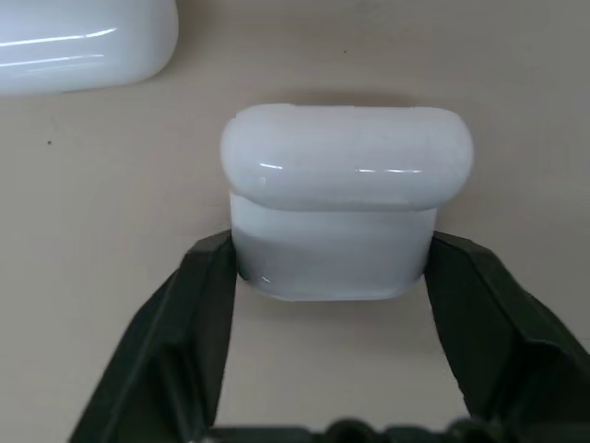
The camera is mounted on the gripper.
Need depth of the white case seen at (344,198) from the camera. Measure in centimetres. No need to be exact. About 7 centimetres from the camera.
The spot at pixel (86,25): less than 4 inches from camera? Yes.
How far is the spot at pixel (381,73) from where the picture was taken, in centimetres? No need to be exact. It's 8 centimetres away.
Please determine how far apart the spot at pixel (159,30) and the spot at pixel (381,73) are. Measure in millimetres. Around 48 millimetres.
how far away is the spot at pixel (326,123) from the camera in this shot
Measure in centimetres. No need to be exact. The depth is 7 centimetres.
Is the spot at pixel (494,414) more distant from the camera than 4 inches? No.
